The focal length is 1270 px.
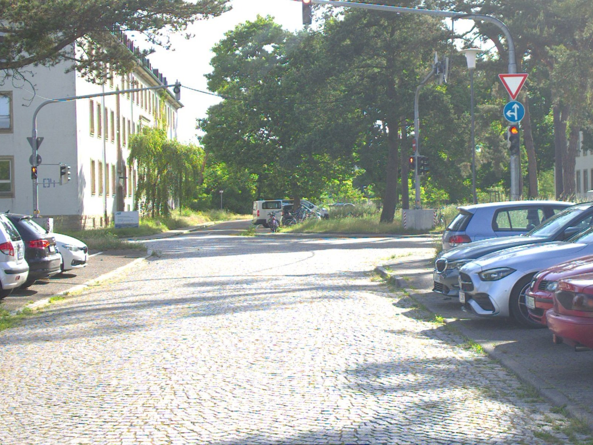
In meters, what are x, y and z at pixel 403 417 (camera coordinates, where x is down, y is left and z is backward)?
(1.38, -0.77, -9.05)

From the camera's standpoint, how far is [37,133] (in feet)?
225

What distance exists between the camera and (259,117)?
74808 mm

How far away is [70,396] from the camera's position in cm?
1006

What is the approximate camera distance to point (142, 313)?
1763 cm

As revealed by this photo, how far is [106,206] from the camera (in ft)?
243

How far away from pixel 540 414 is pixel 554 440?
1.02m

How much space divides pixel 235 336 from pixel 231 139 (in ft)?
206

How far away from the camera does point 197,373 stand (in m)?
11.0

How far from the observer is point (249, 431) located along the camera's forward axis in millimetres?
8499

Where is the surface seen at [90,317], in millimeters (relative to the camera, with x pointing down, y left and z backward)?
(1283, 2780, -17219)

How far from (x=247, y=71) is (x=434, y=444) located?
69355mm

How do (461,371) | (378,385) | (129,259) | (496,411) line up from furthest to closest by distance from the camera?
1. (129,259)
2. (461,371)
3. (378,385)
4. (496,411)

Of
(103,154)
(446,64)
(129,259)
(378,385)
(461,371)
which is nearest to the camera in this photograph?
(378,385)

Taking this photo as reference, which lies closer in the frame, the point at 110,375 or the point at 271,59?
the point at 110,375

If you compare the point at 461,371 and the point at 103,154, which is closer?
the point at 461,371

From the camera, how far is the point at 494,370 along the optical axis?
1192cm

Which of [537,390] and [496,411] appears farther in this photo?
[537,390]

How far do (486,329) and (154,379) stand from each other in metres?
5.69

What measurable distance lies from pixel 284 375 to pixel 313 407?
5.30 ft

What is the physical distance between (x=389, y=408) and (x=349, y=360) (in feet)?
8.97

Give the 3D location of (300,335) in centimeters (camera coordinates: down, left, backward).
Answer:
(126, -4, -1437)

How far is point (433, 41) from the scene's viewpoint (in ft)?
188
